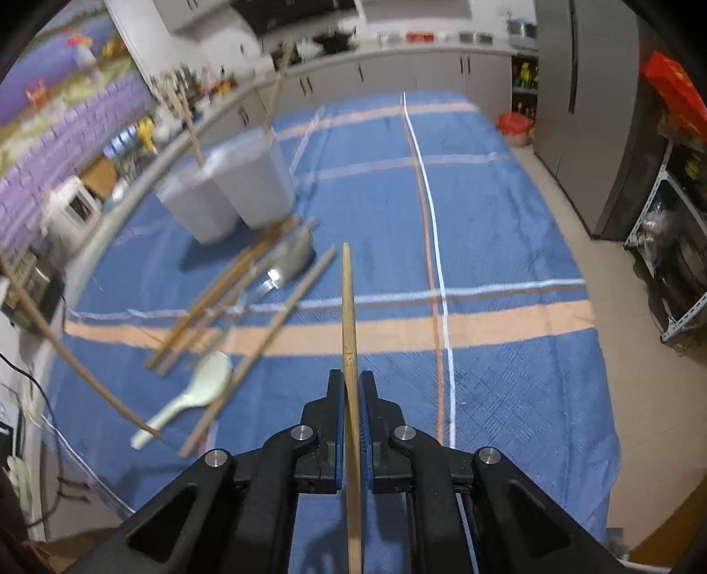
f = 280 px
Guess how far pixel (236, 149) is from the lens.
around 28.6 cm

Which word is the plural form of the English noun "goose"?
Geese

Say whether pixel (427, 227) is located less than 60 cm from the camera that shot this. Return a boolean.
true

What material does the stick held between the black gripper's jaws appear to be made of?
Wood or bamboo

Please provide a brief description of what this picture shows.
A black gripper holds a thin stick above a table covered with a blue striped cloth, on which lie more sticks, a pale spoon, a metal ladle and two white containers, with kitchen counters and a refrigerator in the background.

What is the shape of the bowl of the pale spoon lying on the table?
Oval

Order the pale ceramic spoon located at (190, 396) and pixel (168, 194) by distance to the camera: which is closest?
the pale ceramic spoon located at (190, 396)

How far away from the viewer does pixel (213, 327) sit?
around 24.5 cm

